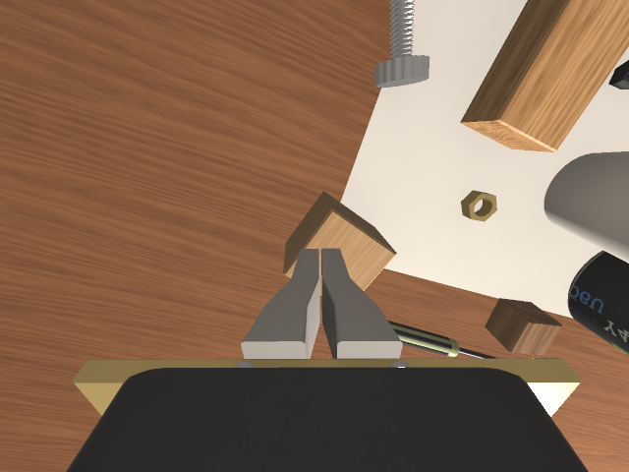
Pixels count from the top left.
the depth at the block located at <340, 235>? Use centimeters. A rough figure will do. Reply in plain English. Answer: From where the picture was taken, the block located at <340, 235> is about 12 cm away.
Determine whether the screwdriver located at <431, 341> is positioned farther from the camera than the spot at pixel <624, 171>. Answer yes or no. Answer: Yes.
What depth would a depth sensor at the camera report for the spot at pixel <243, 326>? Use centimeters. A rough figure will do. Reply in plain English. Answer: The distance from the camera to the spot at pixel <243, 326> is 18 cm.
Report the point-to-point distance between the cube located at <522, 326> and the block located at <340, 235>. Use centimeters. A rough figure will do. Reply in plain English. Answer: Measured in 3D, the distance from the cube located at <522, 326> to the block located at <340, 235> is 14 cm.
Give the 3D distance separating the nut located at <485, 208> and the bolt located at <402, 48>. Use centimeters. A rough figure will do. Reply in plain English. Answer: From the nut located at <485, 208> to the bolt located at <402, 48> it is 10 cm.
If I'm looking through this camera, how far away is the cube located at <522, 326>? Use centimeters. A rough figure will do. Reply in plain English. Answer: In camera coordinates, the cube located at <522, 326> has a depth of 17 cm.
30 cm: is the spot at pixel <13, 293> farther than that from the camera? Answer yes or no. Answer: No.
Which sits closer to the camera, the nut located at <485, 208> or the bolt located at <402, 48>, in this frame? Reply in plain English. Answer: For the nut located at <485, 208> versus the bolt located at <402, 48>, closer to the camera is the bolt.
